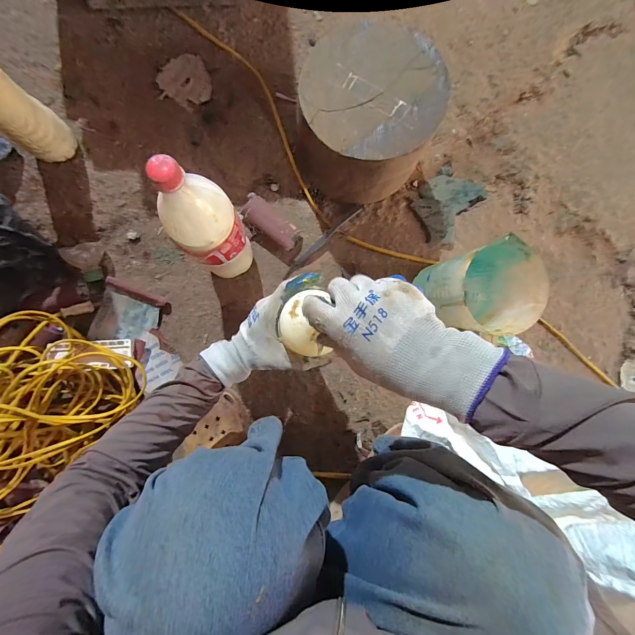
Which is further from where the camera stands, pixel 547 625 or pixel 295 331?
pixel 295 331

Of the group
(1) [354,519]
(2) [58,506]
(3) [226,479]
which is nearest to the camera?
(3) [226,479]

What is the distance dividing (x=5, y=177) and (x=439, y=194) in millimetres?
810

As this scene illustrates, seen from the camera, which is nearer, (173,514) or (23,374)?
(173,514)

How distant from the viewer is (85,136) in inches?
21.84

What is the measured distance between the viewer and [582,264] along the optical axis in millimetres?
673

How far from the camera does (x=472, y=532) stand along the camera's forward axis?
0.761 feet

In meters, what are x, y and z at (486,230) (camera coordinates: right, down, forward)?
(0.356, -0.183, 0.645)

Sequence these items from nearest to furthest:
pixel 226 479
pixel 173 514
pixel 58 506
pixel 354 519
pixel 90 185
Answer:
pixel 173 514 < pixel 226 479 < pixel 58 506 < pixel 354 519 < pixel 90 185

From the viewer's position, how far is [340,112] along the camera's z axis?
480 mm

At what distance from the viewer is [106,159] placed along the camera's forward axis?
554 millimetres

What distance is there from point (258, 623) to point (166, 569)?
59mm

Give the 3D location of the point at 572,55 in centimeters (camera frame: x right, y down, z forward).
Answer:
(57.6, -59.2, 69.1)

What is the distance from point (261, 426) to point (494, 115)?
0.785 meters

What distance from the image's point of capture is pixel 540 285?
45.4cm

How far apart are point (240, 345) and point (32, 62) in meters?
0.666

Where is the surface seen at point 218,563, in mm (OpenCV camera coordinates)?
(-55, 137, 171)

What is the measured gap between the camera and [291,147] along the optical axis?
23.73 inches

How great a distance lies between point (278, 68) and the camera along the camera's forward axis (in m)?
0.608

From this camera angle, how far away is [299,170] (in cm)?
60.7

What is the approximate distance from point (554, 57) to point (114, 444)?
1096 millimetres

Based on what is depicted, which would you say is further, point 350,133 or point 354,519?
point 350,133

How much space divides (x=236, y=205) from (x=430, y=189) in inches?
15.35
